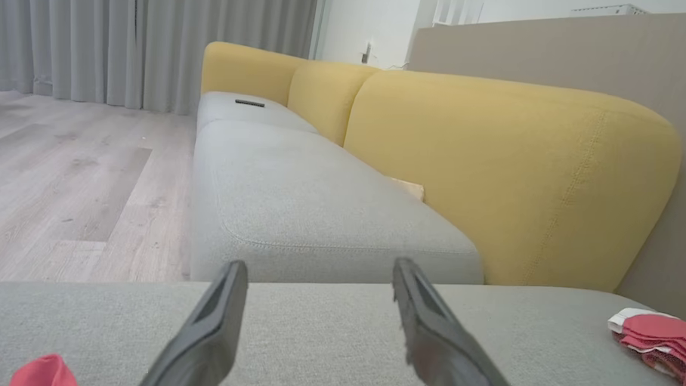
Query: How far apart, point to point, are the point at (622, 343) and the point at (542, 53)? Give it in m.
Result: 0.995 metres.
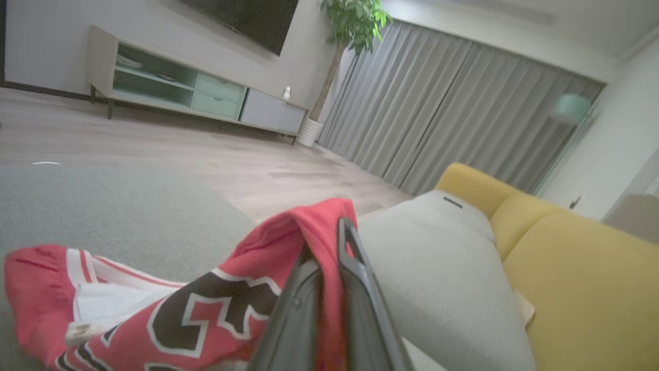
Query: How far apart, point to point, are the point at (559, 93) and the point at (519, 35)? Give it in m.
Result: 0.816 metres.
